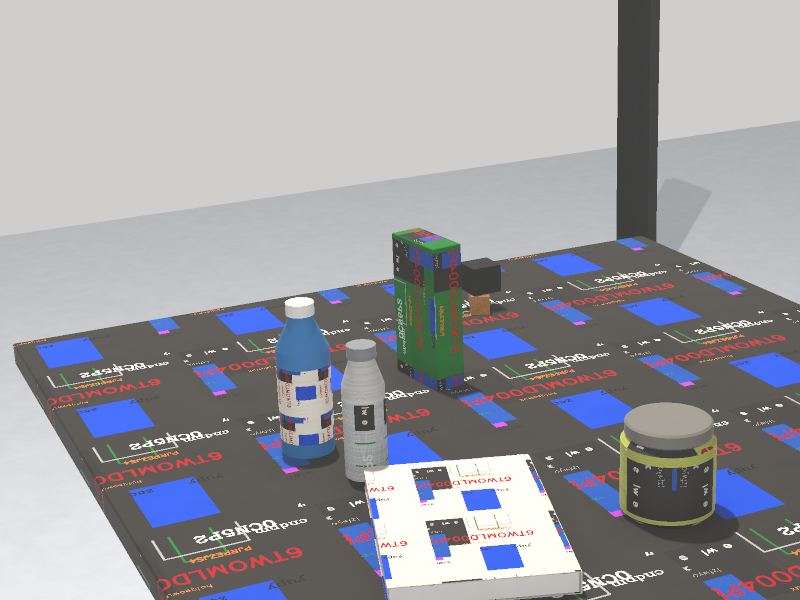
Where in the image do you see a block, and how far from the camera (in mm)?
(481, 276), 1971 mm

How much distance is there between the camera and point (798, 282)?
193.39 inches

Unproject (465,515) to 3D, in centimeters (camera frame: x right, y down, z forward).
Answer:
(6.0, 19.9, 138.5)

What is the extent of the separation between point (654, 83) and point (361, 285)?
9.092 feet

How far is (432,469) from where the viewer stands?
1482 mm

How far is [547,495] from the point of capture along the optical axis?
4.659ft

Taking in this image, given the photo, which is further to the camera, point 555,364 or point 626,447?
point 555,364

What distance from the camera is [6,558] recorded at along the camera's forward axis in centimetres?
330.5

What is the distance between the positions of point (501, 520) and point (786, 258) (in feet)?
13.13

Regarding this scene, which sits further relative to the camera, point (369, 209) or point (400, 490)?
point (369, 209)

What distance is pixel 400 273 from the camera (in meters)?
1.75

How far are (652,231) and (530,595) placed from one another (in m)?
3.65

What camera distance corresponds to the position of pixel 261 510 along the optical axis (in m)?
1.46

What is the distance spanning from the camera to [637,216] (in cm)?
486.6

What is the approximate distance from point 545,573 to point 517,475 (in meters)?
0.20

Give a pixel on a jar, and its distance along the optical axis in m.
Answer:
(668, 465), 1.364 m

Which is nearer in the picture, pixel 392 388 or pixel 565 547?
pixel 565 547

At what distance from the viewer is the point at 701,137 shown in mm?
6991

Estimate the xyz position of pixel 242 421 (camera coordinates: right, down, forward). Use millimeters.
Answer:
(-175, 135, 1672)
